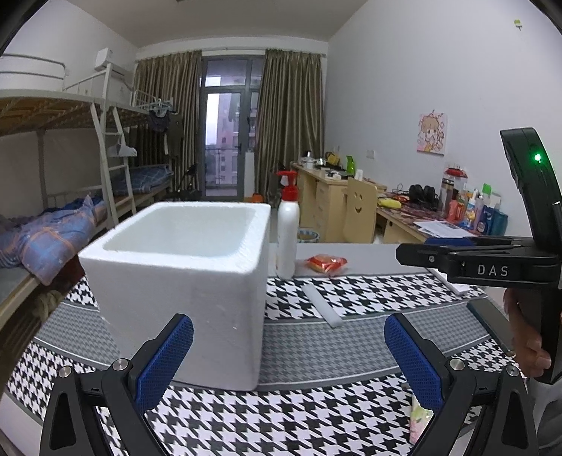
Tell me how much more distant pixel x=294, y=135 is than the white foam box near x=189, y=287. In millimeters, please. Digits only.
3534

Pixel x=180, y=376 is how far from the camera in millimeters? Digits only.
200

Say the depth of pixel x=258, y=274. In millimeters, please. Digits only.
175

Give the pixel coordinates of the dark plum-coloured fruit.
dark plum-coloured fruit not visible

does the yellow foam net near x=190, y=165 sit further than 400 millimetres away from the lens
yellow foam net not found

